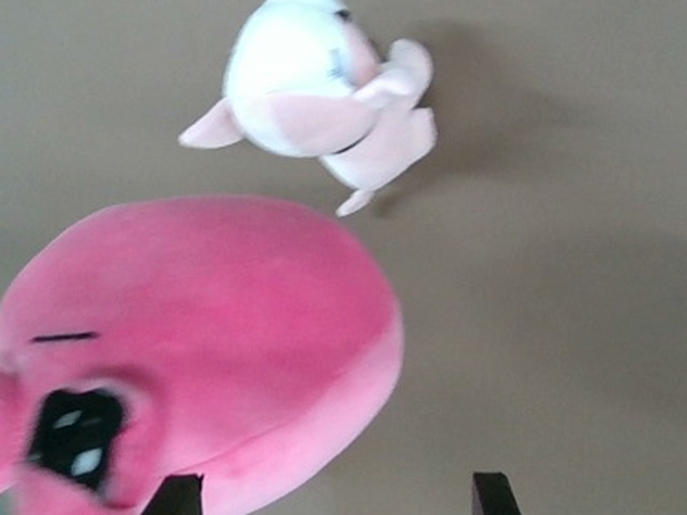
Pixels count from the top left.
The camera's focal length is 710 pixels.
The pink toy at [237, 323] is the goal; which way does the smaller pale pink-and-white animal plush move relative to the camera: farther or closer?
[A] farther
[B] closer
B
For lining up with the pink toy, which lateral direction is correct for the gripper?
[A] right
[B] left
B
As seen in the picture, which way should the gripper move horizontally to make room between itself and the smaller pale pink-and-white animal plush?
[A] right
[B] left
A
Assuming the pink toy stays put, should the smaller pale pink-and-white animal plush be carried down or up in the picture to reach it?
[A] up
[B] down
B
